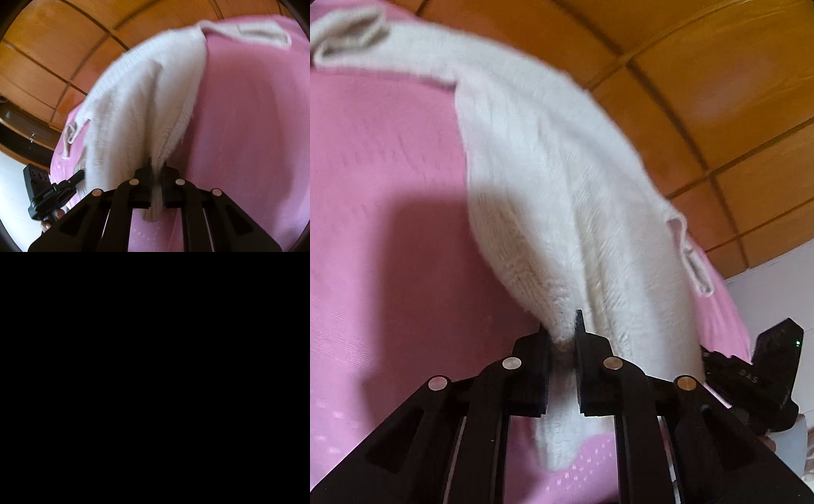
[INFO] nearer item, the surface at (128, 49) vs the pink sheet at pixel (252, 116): pink sheet at pixel (252, 116)
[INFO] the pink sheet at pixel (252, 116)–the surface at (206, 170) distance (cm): 8
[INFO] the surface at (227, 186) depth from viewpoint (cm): 9
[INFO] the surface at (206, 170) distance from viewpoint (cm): 11
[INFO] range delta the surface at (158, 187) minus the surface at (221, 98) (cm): -3
